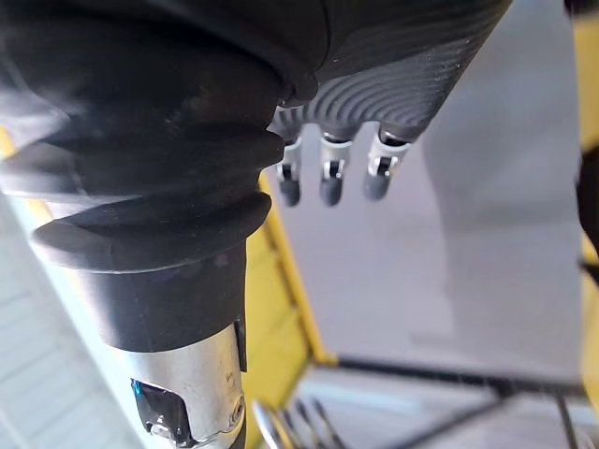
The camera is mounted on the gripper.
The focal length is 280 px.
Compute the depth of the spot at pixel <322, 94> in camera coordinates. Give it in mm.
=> approx. 86 millimeters
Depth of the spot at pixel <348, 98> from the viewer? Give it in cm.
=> approx. 8.7 centimeters
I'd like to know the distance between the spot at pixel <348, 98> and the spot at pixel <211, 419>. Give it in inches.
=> approx. 4.2 inches
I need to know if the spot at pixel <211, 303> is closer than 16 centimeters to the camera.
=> yes
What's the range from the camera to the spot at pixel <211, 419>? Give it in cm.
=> approx. 8.7 centimeters
